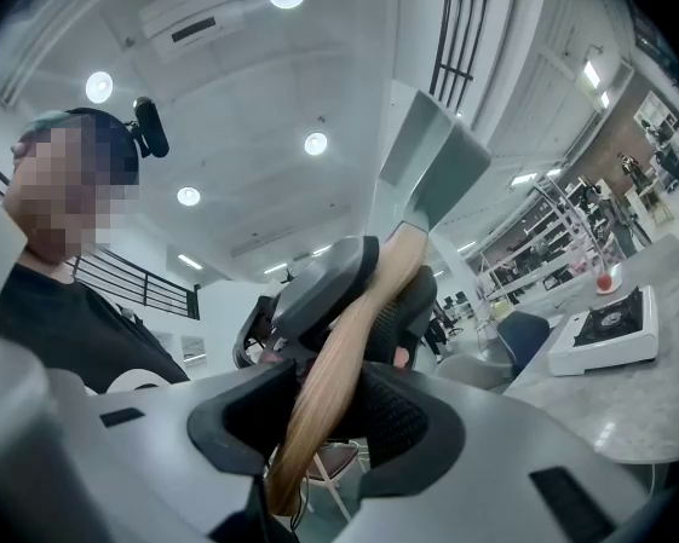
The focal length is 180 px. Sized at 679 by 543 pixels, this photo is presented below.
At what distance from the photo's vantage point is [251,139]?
9.865ft

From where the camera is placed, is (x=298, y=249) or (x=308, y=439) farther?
(x=298, y=249)

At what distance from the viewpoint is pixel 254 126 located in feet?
9.242

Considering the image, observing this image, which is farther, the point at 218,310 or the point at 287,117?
the point at 218,310

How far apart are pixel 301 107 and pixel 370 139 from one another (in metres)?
1.810

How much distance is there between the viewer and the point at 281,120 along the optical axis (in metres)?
2.919

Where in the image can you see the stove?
[609, 323]

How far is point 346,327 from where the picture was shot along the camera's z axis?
0.286 ft

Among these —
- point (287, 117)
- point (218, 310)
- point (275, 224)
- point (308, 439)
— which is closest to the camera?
point (308, 439)

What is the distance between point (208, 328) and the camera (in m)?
3.606

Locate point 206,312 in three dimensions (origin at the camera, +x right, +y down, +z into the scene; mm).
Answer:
(-3222, 1014, 3743)

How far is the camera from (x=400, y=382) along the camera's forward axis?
0.067 metres

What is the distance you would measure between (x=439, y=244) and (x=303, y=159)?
3.529 m

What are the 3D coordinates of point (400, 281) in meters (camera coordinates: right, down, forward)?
(0.033, 0.005, 0.099)

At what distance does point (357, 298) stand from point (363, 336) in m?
0.020

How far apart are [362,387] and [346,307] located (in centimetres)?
4.2

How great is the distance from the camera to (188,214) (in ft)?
12.002

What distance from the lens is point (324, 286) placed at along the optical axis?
9.2 centimetres
